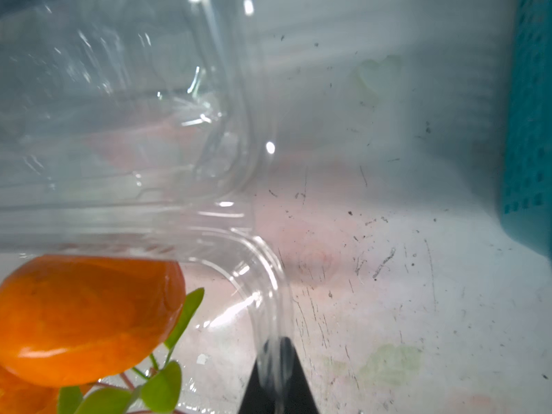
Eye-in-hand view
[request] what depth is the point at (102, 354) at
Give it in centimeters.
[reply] 9.1 cm
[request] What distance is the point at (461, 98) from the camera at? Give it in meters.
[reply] 0.195 m
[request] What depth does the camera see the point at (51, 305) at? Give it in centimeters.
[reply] 8.7 cm
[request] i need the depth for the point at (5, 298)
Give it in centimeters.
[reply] 8.7 cm
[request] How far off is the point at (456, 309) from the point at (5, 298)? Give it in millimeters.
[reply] 263 mm
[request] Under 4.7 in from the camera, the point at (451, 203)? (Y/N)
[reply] N
